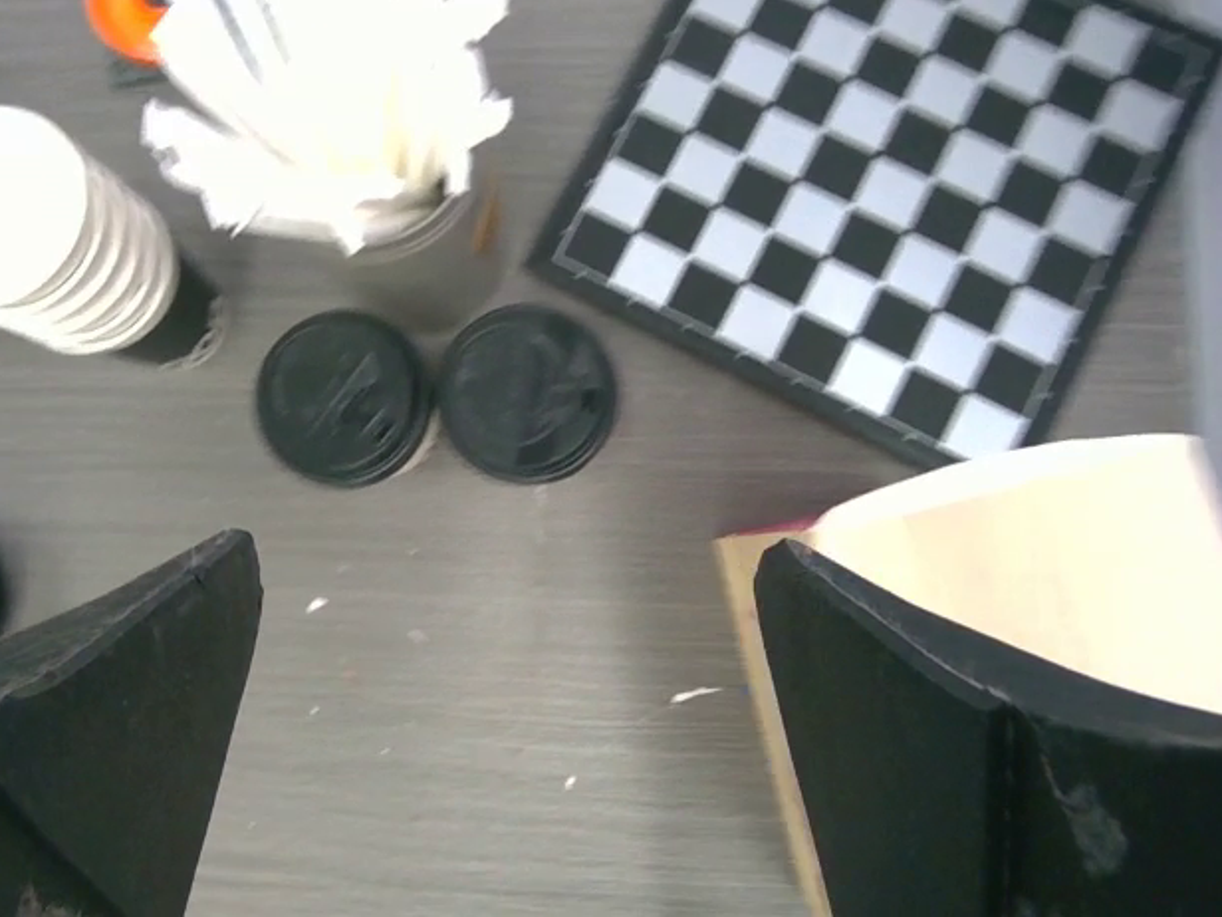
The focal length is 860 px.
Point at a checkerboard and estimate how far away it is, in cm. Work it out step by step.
Pixel: (881, 161)
Opposite edges: (647, 48), (1119, 276)
Size in the image = √((1119 - 647)² + (276 - 48)²) = 524 px
True size ≈ 31.3 cm
Depth = focal length × true size / size in the image = 860 × 31.3 / 524 = 51.4 cm
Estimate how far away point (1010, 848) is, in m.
0.07
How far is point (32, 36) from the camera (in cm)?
59.3
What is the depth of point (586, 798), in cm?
50.3
